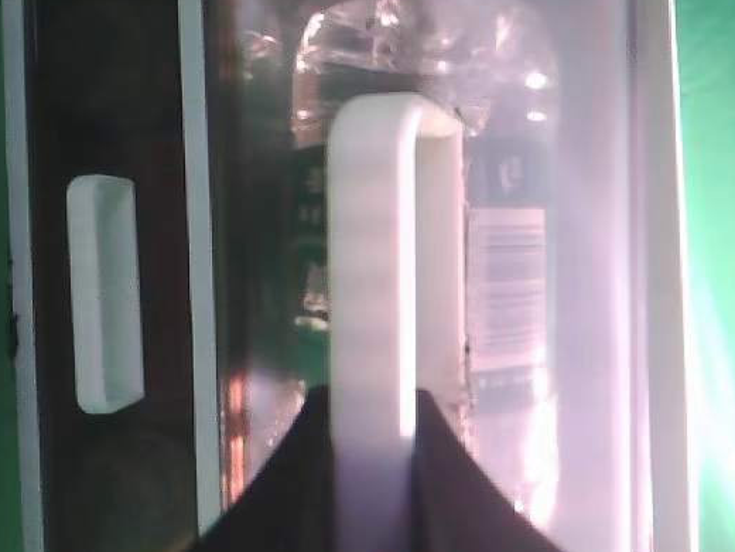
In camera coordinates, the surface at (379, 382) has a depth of 3.7 inches.
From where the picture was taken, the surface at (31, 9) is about 13.0 inches away.
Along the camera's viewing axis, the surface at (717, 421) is 17.9 inches out.
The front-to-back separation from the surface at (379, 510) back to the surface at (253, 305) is 8.1 inches.
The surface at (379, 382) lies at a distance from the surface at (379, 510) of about 0.7 inches.
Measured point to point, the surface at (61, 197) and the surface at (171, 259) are 2.5 inches apart.
